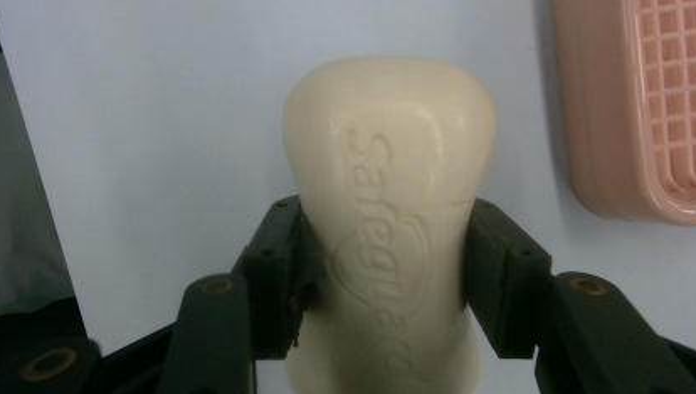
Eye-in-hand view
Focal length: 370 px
Query: Say the depth of the spot at (426,329). Use millimeters. Spell it out.
Result: eighty-five millimetres
Query: At what distance from the camera does the pink dish at (639,106) appear in millimeters? Spell it out.
Result: one hundred thirteen millimetres
Query: what is distance between the pink dish at (639,106) and the spot at (150,263)
Use millimeters. Spell it out.
Result: one hundred eighty-seven millimetres
